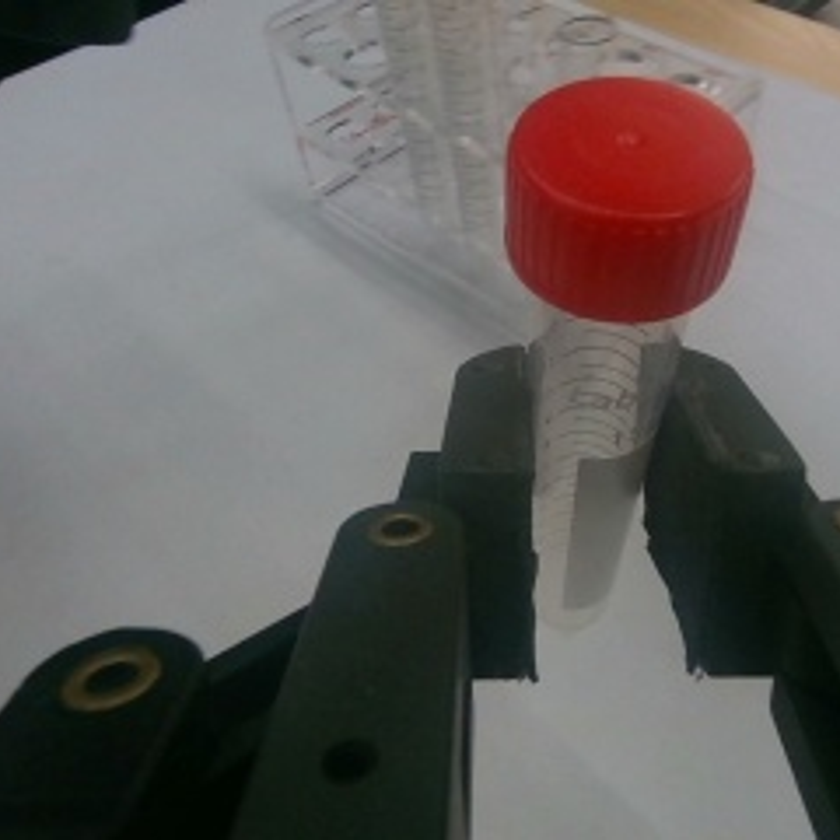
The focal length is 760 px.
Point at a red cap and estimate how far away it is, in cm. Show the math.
Position in the image: (631, 155)
Endpoints: (630, 78), (630, 320)
Span in pixels = 320 - 78 = 242 px
Real span ≈ 1.9 cm
Depth = focal length * real span / span in pixels = 760 * 1.9 / 242 = 6.0 cm
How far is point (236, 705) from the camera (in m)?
0.07
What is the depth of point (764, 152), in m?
0.33
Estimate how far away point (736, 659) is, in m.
0.08
